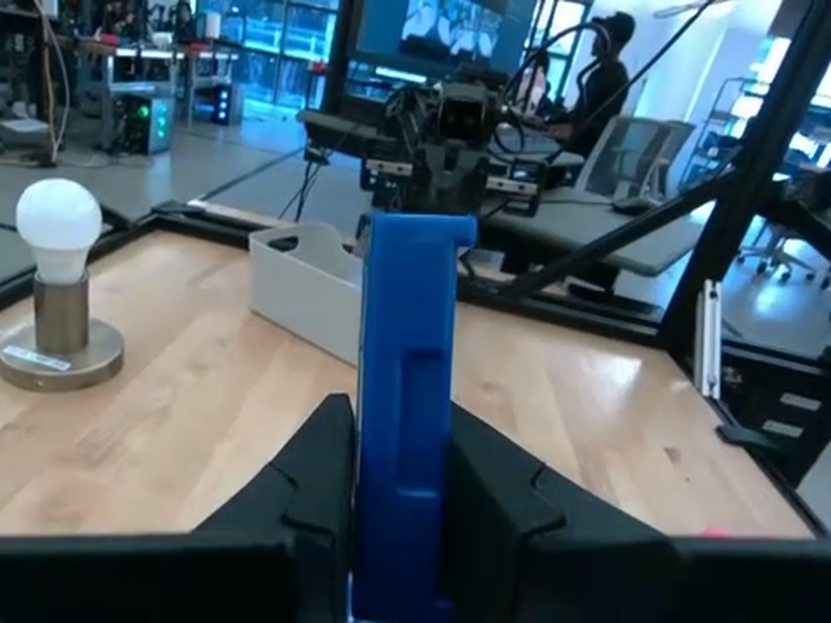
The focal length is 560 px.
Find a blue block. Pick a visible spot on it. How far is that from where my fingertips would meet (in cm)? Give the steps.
Where the fingertips would meet: pixel (385, 416), depth ≈ 11.0 cm
Blue block: pixel (407, 329), depth ≈ 8.4 cm
Forward = object depth − fingertip depth = 8.4 − 11.0 = -2.6 cm
Right of the fingertips ≈ 0.1 cm
Down from the fingertips ≈ -1.7 cm
Distance = √(forward² + right² + down²) = √((-2.6)² + 0.1² + (-1.7)²) = 3.1 cm
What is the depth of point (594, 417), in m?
0.560
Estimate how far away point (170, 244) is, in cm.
76.9
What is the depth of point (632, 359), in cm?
71.4
